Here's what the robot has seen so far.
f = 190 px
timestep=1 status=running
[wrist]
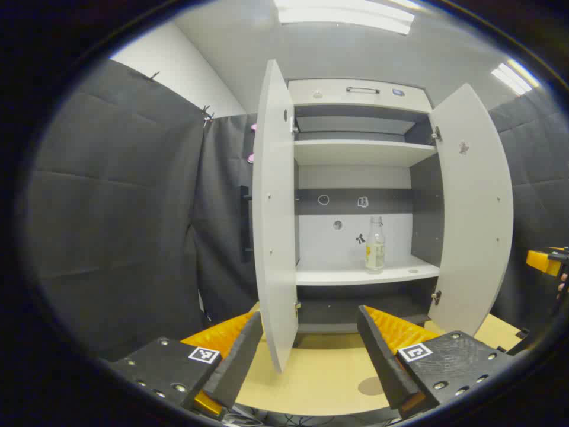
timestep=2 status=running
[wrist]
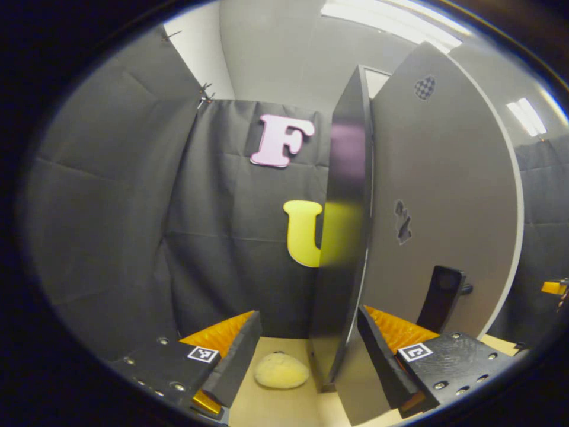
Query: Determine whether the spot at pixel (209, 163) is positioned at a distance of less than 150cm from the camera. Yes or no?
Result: Yes
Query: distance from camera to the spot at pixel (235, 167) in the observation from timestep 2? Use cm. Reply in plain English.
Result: The distance between the lens and the spot at pixel (235, 167) in the observation from timestep 2 is 79.8cm.
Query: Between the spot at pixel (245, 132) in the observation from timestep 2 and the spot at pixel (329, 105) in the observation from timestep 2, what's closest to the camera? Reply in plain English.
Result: Of the spot at pixel (245, 132) in the observation from timestep 2 and the spot at pixel (329, 105) in the observation from timestep 2, the lower depth value goes to the spot at pixel (245, 132) in the observation from timestep 2.
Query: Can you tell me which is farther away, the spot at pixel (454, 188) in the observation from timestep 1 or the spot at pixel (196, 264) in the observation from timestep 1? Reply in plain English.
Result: Of the pair the spot at pixel (454, 188) in the observation from timestep 1 and the spot at pixel (196, 264) in the observation from timestep 1, the one farther out is the spot at pixel (196, 264) in the observation from timestep 1.
